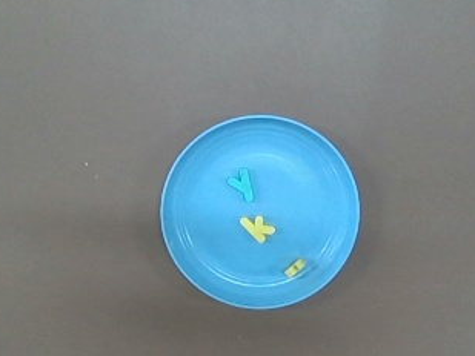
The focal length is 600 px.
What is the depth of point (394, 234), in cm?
61.9
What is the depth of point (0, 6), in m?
0.576
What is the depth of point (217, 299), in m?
0.638
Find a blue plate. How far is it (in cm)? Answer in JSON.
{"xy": [191, 238], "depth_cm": 61.4}
